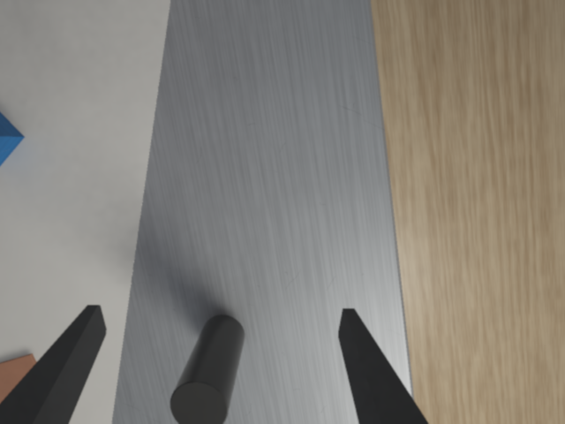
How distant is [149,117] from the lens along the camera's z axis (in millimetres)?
214

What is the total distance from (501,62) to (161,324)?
838mm

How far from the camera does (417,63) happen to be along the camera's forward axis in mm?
776

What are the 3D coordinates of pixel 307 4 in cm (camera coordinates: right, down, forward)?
(1.3, -11.5, 20.3)

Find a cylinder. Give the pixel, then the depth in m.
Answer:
(209,374), 0.176 m

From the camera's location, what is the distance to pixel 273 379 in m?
0.246

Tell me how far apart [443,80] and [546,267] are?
46.9cm

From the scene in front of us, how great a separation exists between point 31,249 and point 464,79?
827 mm

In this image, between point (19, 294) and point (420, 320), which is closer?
point (19, 294)

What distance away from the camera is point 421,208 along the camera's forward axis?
832 millimetres

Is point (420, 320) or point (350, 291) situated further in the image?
point (420, 320)

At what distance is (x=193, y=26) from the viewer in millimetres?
205

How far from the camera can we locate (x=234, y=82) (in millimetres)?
211

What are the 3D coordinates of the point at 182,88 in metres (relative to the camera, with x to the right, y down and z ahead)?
(-0.060, -0.073, 0.212)

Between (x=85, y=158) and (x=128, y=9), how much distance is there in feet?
0.304

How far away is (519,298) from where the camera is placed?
0.867 meters

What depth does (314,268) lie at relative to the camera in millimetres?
231
